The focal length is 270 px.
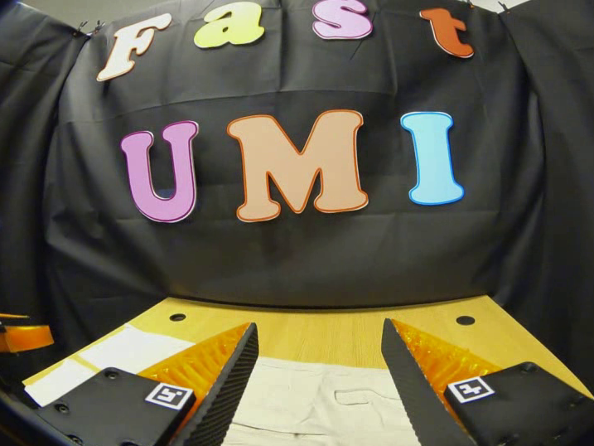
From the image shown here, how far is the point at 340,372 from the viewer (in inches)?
18.40

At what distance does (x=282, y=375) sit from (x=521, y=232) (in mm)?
838

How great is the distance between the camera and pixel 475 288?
26.60 inches

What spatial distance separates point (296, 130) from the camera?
2.144 ft

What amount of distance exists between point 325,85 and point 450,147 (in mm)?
394

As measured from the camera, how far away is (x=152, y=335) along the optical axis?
0.614 m

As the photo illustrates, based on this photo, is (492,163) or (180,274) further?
(180,274)

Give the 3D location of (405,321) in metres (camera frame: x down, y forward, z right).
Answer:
(0.308, 0.638, 0.290)

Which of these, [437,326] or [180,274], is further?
[180,274]

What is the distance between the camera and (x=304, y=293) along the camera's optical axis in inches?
29.46

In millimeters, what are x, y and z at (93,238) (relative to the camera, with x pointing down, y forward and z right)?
(75, 778, -766)

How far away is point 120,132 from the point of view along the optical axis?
0.717m

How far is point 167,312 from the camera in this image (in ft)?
2.522

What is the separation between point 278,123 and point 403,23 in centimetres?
57.6

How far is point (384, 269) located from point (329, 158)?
37.0 cm

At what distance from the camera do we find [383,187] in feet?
2.162

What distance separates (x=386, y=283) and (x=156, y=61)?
1.120 meters

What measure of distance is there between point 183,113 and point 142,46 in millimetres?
487

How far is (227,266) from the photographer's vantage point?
29.81 inches

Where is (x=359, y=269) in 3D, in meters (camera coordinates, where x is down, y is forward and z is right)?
(0.146, 0.700, 0.170)
